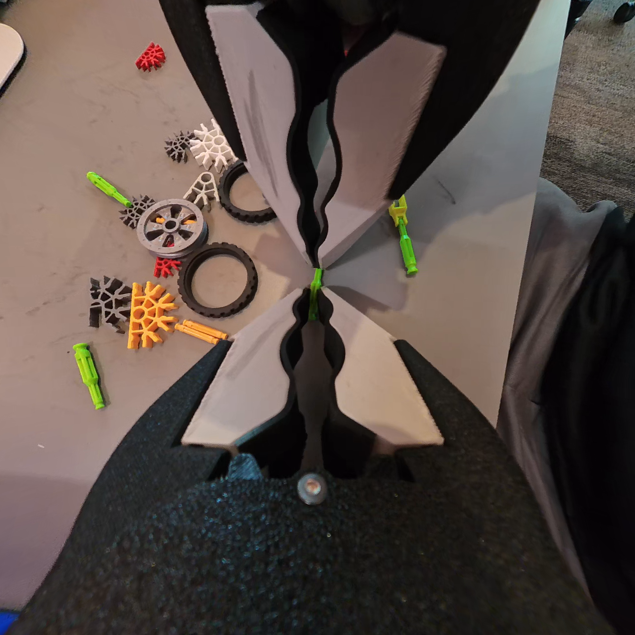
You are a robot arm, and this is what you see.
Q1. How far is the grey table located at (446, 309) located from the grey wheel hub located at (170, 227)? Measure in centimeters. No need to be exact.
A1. 17 cm

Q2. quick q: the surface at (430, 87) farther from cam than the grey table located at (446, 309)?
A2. no

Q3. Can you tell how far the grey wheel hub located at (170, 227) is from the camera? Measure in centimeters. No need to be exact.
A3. 16 cm

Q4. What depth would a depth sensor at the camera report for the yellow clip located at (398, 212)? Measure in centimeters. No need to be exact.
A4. 16 cm

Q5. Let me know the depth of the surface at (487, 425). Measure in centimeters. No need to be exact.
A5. 7 cm

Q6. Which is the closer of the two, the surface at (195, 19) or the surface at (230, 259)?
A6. the surface at (195, 19)

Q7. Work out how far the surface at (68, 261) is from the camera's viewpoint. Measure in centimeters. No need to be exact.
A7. 16 cm

